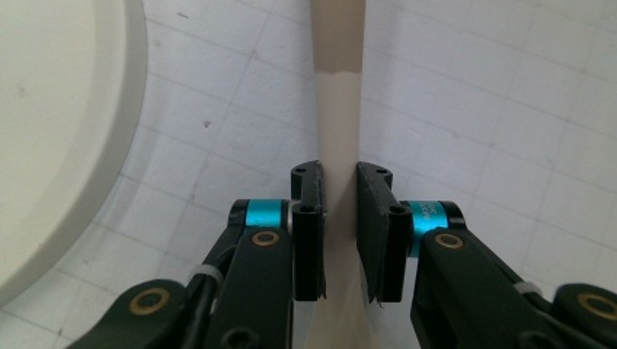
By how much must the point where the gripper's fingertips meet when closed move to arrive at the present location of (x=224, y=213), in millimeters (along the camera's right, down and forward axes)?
(-40, 7, 1)

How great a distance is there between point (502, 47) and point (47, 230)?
175 mm

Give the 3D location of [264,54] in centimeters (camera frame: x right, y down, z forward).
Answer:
(-1.7, -4.6, 12.0)

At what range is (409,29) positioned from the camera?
12.0cm

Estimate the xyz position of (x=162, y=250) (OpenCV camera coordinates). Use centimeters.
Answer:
(-5.3, 2.8, 11.4)

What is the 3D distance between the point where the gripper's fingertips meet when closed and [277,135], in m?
0.031

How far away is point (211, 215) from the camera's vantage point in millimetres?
115

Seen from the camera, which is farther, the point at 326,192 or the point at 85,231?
the point at 85,231

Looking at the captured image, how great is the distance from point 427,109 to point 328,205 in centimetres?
5.7

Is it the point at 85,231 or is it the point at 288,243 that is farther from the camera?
the point at 85,231

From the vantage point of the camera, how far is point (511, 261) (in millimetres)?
112

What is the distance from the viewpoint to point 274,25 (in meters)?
0.121

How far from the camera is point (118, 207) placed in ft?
0.379

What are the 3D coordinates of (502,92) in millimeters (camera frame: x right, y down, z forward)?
(73, -31, 118)

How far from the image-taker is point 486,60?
0.119 m

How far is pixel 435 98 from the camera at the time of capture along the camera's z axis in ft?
0.387

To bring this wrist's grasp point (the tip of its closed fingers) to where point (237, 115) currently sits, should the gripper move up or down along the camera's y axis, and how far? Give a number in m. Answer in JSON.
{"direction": "up", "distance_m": 0.029}

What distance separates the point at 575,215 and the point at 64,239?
182mm

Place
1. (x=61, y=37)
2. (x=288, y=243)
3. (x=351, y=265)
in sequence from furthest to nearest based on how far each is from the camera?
(x=61, y=37)
(x=351, y=265)
(x=288, y=243)

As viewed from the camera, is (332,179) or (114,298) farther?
(114,298)

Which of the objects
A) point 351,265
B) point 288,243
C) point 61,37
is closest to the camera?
point 288,243

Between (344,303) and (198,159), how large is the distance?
0.235 ft

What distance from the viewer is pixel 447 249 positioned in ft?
0.212

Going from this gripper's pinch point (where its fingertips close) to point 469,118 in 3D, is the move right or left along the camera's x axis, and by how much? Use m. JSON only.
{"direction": "right", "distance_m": 0.050}

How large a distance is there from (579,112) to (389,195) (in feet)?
0.313

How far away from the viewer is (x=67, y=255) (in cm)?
11.4
